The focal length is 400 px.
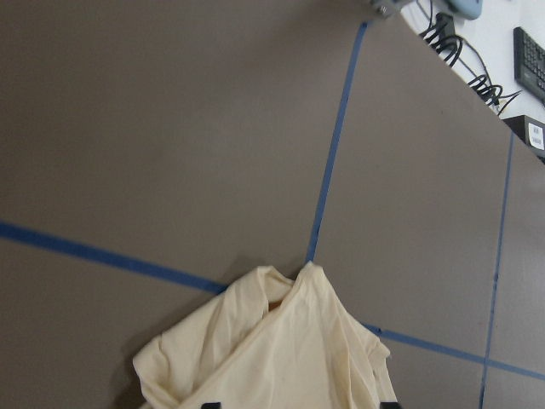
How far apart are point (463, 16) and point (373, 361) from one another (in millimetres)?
739

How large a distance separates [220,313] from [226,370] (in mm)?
43

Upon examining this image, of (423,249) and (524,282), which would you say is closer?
(423,249)

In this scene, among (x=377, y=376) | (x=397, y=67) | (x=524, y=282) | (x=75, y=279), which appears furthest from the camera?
(x=524, y=282)

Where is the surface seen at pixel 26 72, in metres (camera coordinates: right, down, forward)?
(-0.158, -0.087, 0.254)

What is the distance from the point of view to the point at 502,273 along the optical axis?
0.65m

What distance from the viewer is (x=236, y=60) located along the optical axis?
353mm

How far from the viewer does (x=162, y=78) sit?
12.16 inches

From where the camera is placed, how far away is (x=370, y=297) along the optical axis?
1.446 feet

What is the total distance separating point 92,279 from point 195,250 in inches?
3.07

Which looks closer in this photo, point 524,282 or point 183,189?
point 183,189

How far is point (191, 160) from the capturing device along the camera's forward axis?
0.32 metres

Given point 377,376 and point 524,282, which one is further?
point 524,282

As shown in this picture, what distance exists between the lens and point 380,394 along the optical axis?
17.29 inches

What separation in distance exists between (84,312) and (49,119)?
0.427ft

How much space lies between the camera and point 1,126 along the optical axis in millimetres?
243

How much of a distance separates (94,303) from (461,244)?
0.50m

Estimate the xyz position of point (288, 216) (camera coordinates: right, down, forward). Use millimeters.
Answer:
(15, 9, 376)

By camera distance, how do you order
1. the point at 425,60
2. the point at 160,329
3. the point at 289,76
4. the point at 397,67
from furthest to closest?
the point at 425,60, the point at 397,67, the point at 289,76, the point at 160,329

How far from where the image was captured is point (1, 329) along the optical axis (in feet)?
0.78

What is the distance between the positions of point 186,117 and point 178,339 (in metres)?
0.17

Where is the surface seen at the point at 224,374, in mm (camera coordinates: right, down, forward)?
(-37, 127, 301)

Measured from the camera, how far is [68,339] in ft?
0.85
